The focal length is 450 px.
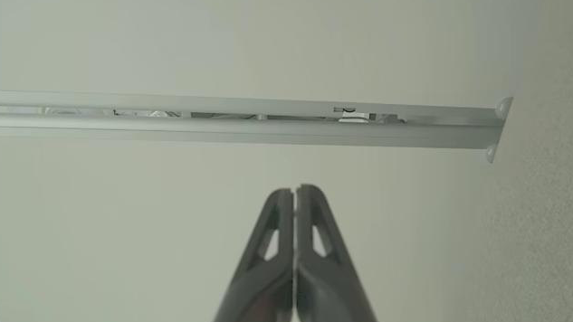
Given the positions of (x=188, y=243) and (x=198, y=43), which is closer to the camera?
(x=198, y=43)

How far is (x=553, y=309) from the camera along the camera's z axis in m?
0.298

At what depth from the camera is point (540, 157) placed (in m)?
0.335

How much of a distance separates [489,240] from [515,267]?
2.76 inches

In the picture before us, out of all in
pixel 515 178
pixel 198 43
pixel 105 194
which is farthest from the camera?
pixel 105 194

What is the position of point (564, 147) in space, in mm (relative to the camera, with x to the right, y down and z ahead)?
(190, -9, 302)

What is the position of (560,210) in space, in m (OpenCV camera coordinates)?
(0.186, 0.034, 0.300)

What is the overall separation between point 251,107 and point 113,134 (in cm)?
23.8

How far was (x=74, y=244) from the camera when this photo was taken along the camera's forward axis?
90.5 cm

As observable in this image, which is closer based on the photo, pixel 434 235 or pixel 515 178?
pixel 515 178

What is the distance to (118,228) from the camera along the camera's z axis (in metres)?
0.875

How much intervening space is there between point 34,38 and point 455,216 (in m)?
0.766

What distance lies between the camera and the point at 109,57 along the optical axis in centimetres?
68.2

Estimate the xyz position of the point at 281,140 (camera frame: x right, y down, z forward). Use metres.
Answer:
(-0.010, -0.034, 0.749)

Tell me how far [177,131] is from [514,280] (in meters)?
0.549

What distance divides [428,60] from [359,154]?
0.624ft

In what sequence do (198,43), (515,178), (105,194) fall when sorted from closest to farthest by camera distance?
1. (515,178)
2. (198,43)
3. (105,194)

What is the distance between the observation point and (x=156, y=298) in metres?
0.985

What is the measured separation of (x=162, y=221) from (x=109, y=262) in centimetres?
17.6

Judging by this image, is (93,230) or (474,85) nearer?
(474,85)

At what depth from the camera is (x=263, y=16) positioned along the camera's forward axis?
640 millimetres

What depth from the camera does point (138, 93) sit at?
0.714 meters

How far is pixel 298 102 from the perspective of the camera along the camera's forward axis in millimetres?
715
